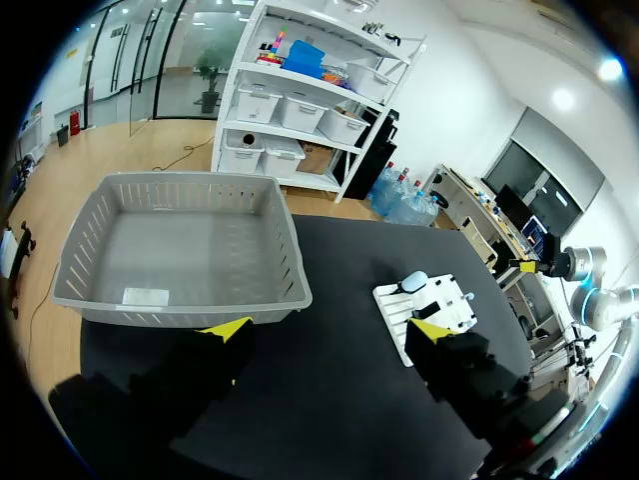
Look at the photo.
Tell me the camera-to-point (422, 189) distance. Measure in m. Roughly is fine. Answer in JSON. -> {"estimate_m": 2.6}
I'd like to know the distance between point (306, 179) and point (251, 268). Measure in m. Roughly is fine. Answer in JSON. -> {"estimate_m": 1.5}
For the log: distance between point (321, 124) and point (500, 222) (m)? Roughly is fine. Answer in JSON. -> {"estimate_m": 2.2}
